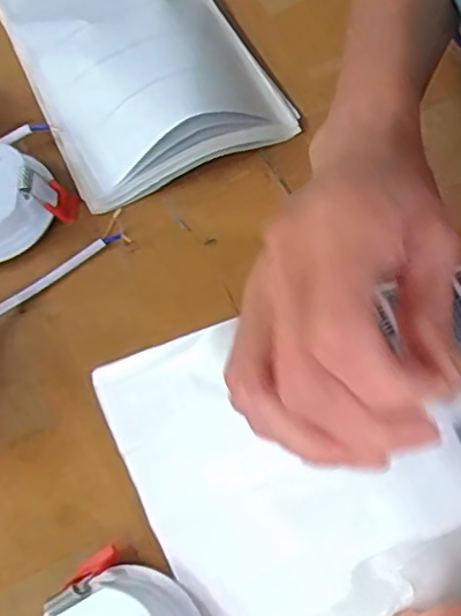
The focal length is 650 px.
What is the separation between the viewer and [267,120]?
383 mm

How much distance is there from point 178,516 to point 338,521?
0.201 feet

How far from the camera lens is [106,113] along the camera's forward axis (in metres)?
0.39

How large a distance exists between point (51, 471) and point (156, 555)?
63 mm

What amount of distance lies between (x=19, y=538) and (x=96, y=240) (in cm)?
15.1

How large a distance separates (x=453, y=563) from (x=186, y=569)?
0.10m

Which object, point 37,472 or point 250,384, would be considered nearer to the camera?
point 250,384

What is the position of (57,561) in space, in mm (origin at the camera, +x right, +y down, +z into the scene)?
(-71, 106, 295)

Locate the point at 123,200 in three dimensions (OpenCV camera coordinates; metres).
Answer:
(-0.059, -0.062, 0.378)

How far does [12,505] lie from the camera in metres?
0.31

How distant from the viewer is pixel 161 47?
1.335ft

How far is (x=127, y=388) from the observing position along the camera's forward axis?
0.842 feet

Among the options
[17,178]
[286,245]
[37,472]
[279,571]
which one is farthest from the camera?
[17,178]

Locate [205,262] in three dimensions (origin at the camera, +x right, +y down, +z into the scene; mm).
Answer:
(-12, -25, 356)

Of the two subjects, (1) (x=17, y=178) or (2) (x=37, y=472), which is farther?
(1) (x=17, y=178)

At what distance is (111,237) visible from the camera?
36.7 centimetres

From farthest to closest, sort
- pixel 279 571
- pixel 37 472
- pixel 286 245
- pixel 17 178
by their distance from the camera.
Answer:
pixel 17 178 → pixel 37 472 → pixel 279 571 → pixel 286 245

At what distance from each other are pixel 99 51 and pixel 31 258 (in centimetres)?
14.2

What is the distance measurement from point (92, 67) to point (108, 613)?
303 mm

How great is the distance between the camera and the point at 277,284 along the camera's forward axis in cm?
19.4

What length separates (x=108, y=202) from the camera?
14.89 inches

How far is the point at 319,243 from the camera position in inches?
7.04
